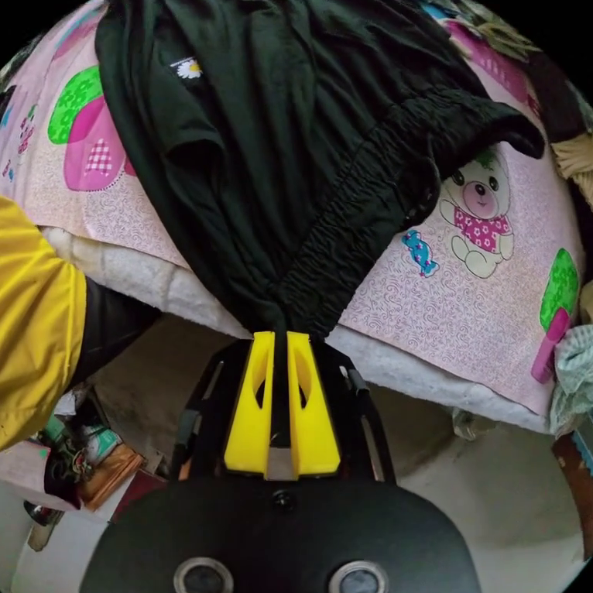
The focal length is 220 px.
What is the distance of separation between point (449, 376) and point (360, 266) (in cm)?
15.0

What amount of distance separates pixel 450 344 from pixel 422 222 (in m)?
0.107

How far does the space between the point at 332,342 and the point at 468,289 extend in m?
0.126

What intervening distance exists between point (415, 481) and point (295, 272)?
1.982m

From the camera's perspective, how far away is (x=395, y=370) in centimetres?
17.8

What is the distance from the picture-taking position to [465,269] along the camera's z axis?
0.485ft

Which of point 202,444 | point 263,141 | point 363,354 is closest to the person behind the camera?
point 202,444

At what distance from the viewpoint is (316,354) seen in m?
0.097

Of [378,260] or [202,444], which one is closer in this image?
[202,444]

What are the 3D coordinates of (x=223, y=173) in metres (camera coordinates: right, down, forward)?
(-0.047, -0.086, 0.132)

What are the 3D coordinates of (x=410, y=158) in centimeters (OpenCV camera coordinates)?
(7.9, -9.7, 12.5)

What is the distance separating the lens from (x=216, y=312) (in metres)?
0.167

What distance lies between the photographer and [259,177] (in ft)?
0.437

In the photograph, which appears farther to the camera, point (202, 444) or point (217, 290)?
point (217, 290)

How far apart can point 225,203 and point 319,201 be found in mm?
62

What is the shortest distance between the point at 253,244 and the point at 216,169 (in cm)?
6.1

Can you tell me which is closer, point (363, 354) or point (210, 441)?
point (210, 441)

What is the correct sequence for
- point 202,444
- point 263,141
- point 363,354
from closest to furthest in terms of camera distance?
point 202,444
point 263,141
point 363,354

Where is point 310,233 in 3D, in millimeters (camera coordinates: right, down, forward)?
(9, -42, 141)

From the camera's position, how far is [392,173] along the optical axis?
0.426ft

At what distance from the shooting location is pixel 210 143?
0.405 feet

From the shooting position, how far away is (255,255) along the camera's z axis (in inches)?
5.68

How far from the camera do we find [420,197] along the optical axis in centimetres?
13.2
